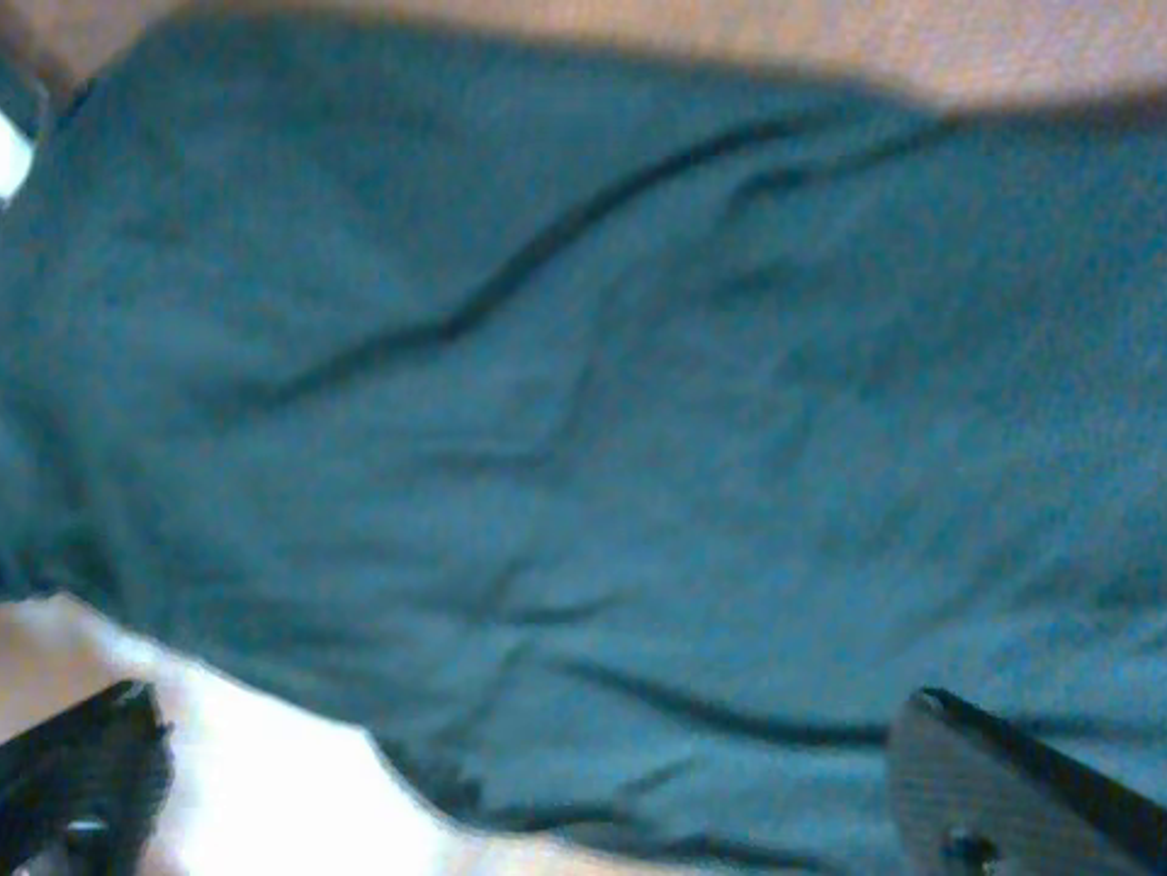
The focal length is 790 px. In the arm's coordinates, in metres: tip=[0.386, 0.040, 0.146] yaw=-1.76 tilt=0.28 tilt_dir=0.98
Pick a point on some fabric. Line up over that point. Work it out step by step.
Fabric: at (623, 410)
Going straight down, the gripper lands at: (663, 395)
Error right in the image ≈ -0.012 m
Error up in the image ≈ -0.005 m
Image right, in the arm's axes = (cos(yaw), sin(yaw)) = (cos(-1.76), sin(-1.76)) = (-0.188, -0.982)
Image up, in the arm's axes = (-sin(yaw), cos(yaw)) = (0.982, -0.188)
Move = error right × image right + error up × image up = -0.012 × (-0.188, -0.982) + (-0.005) × (0.982, -0.188) = (-0.003, 0.013) m
Target = tip + move = (0.386, 0.040) + (-0.003, 0.013) = (0.383, 0.053) m
Length of the move = √((-0.003)² + 0.013²) = 0.013 m
Lined up to begin with (within 0.02 m)? 0.013 < 0.02, so yes
